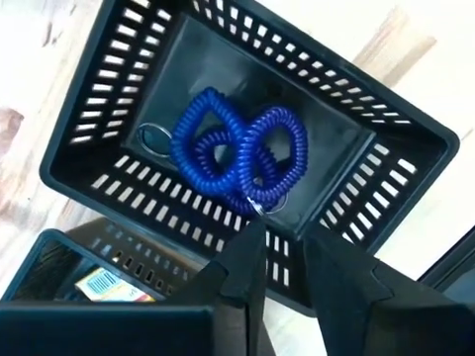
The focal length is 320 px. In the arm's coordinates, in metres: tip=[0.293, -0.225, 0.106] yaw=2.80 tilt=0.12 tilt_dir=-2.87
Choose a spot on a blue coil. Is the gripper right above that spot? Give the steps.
Blue coil: pixel (232, 183)
Going straight down, the gripper lands at: (259, 182)
Error right in the picture: about -0.015 m
Error up in the picture: about -0.001 m
Picture right, in the arm's axes = (cos(yaw), sin(yaw)) = (cos(2.80), sin(2.80)) = (-0.942, 0.335)
Picture up, in the arm's axes = (-sin(yaw), cos(yaw)) = (-0.335, -0.942)
Move = error right * picture right + error up * picture up = -0.015 * (-0.942, 0.335) + (-0.001) * (-0.335, -0.942) = (0.014, -0.004) m
New position = tip + move = (0.293, -0.225) + (0.014, -0.004) = (0.307, -0.229) m
Distance to move = sqrt(0.014^2 + (-0.004)^2) = 0.015 m
Lined up (within 0.02 m)? 0.015 < 0.02, so yes
